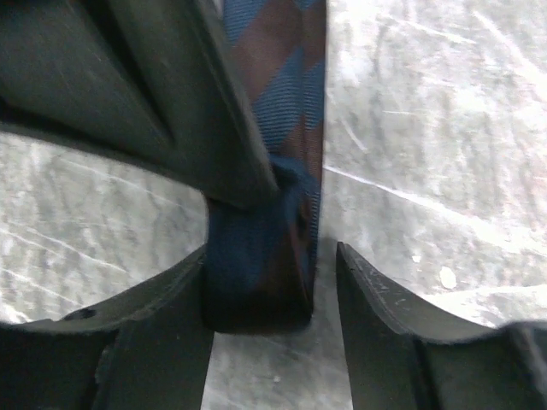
1. What's the distance from my viewpoint to the spot at pixel (416, 84)? I need it in mm. No need to be exact.
The depth is 160 millimeters.
2. For the spot at pixel (511, 102) and the spot at pixel (83, 118), whose distance to the camera is larger?
I'd go with the spot at pixel (511, 102).
3. Camera distance of the spot at pixel (86, 141)? I need it in mm. No need to be exact.
That's 101 millimeters.
4. Compared with the spot at pixel (255, 193), is the spot at pixel (73, 321) closer to the camera?
yes
5. Let me know the depth of the spot at pixel (431, 75). I need it in mm. No need to be exact.
Roughly 160 millimeters.
6. What's the as-the-crow-flies distance from the spot at pixel (431, 75) to the spot at pixel (255, 193)? I need it in mm. No need to be exact.
I'd say 102 millimeters.
7. Work out how far the spot at pixel (86, 141) is from the spot at pixel (73, 321). I need it in mm. No need to be exact.
~51 millimeters
